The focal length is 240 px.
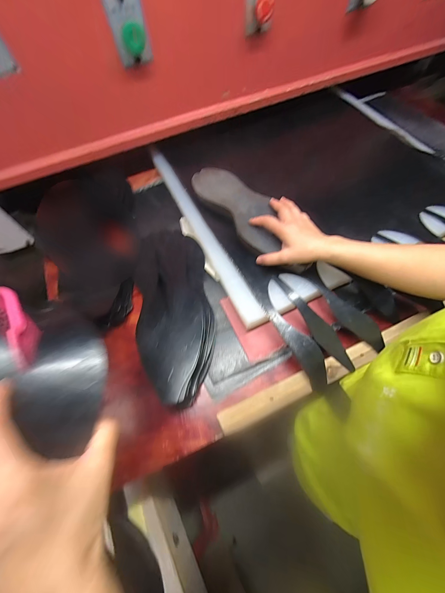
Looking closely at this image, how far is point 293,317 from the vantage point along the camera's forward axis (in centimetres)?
42.4

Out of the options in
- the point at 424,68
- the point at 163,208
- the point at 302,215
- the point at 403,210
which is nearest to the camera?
the point at 302,215

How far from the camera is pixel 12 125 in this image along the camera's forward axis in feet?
1.701

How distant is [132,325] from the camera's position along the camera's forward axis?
44.6cm

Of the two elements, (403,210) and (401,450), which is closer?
(401,450)

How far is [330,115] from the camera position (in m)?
0.652

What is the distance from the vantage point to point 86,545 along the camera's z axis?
0.151 metres

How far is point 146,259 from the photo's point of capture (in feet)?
1.496

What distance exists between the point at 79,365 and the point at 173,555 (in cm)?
52.0

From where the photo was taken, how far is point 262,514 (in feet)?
3.542

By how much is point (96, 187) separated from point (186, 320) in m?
0.423

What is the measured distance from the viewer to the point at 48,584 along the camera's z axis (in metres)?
0.135

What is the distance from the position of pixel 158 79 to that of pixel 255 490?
1621 millimetres

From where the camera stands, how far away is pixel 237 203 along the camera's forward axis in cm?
47.0

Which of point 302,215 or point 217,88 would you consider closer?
point 302,215

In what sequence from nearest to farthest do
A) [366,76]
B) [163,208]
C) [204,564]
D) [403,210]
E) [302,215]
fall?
[302,215]
[403,210]
[163,208]
[366,76]
[204,564]

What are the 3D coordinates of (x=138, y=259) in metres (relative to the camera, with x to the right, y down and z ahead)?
(-0.164, -0.073, 0.464)

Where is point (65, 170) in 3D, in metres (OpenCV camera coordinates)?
(-0.359, -0.289, 0.541)

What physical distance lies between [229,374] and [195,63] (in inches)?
26.28

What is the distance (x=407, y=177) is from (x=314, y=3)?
368 millimetres

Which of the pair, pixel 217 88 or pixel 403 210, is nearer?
pixel 403 210

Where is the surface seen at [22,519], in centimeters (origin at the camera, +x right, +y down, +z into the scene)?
(-11.5, 12.8, 13.6)

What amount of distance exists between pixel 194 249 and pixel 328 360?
1.035 feet
